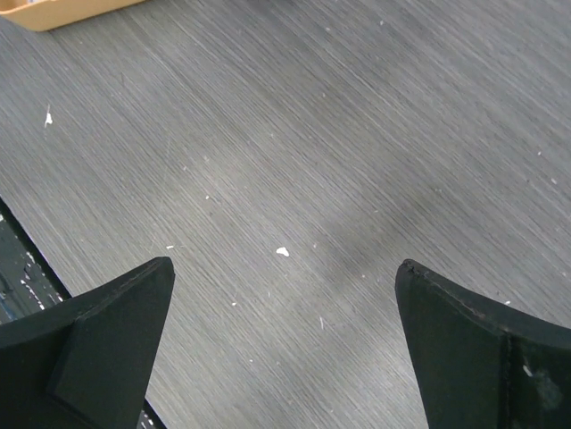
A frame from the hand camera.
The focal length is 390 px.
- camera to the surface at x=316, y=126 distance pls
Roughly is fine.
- The surface at x=316, y=126 sits about 0.31 metres away.
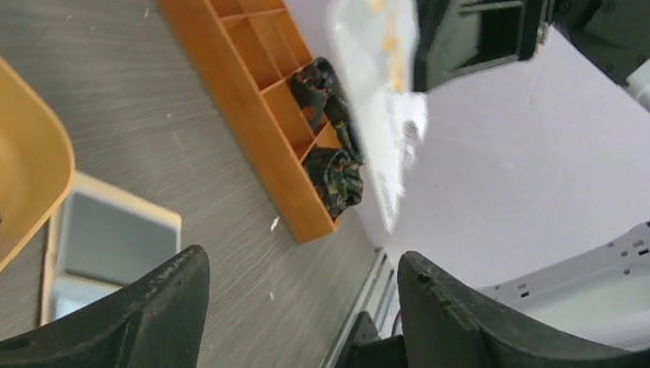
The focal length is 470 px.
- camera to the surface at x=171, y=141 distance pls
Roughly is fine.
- The surface at x=171, y=141 sits about 0.41 metres away.
